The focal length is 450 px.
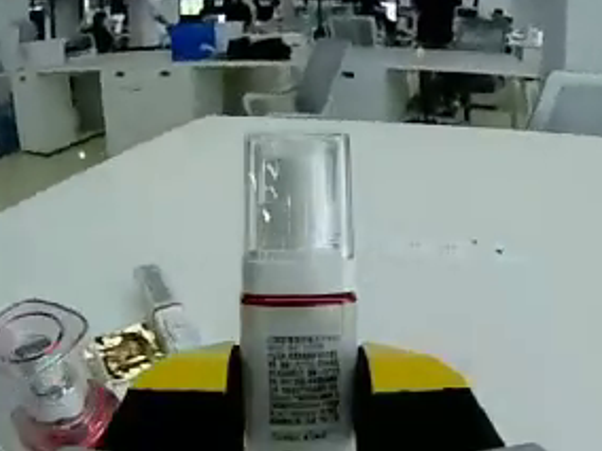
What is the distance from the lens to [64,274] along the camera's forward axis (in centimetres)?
46.0

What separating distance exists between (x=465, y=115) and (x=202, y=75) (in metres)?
1.967

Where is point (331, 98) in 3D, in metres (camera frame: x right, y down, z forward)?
(0.142, -0.583, 2.006)

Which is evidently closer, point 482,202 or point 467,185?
point 482,202

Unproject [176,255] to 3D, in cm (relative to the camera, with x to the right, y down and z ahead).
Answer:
(-14.2, 3.7, 50.6)

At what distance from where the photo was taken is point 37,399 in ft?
0.407

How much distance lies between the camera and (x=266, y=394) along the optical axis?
10.3 cm

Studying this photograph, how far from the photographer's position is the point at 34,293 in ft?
1.385

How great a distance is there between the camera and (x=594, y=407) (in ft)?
0.851

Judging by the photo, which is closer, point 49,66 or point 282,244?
point 282,244

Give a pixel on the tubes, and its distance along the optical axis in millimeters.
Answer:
[160, 295], 384 millimeters

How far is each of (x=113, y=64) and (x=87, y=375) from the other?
319.7 cm

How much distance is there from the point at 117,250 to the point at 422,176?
1.535 ft

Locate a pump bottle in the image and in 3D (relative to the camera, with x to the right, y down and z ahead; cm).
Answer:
(299, 363), at (0.0, 3.3, 10.4)

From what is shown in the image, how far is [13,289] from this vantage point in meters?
0.426

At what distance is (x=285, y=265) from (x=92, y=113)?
3997mm

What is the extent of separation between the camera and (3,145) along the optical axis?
325.6cm

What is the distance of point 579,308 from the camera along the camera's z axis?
0.365 metres

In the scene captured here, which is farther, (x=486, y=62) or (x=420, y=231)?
(x=486, y=62)
